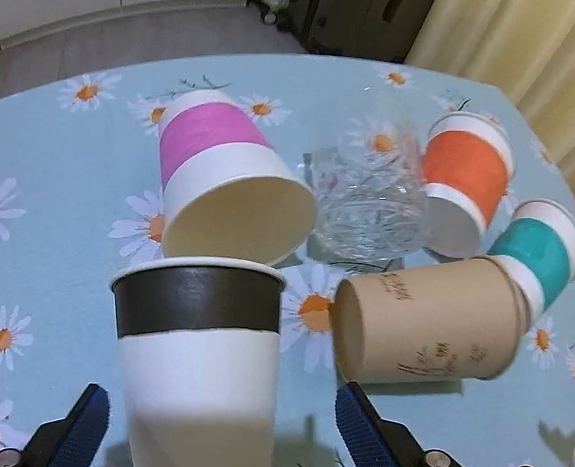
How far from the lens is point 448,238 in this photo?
8.78 inches

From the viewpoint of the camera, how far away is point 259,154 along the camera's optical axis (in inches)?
5.98

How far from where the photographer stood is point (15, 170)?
7.82 inches

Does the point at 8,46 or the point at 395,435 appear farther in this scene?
the point at 8,46

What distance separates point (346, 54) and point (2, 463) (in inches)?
49.24

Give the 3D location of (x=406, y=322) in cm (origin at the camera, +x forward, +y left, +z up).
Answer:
(14.9, -5.4, -3.7)

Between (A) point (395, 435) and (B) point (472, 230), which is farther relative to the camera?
(B) point (472, 230)

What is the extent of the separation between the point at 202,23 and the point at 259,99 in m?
1.184

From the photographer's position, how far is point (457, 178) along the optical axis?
0.688 feet

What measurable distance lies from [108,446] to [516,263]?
256 millimetres

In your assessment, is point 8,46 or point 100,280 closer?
point 100,280

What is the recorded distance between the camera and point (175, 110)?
7.25 inches

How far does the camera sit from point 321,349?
0.613 feet

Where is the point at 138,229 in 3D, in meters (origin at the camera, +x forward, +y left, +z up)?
(0.197, 0.088, 0.004)

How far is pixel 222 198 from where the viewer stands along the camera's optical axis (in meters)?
0.145

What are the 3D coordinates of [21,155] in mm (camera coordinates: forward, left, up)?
(206, 193, 70)

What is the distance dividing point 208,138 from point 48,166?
0.455ft

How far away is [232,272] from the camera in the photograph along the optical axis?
0.342 ft

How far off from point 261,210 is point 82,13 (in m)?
1.453

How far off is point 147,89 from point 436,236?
9.83 inches

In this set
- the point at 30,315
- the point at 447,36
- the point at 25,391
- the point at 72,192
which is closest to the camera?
the point at 25,391

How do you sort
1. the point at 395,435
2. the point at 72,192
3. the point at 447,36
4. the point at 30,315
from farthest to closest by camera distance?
1. the point at 447,36
2. the point at 72,192
3. the point at 30,315
4. the point at 395,435

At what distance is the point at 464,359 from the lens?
152 mm
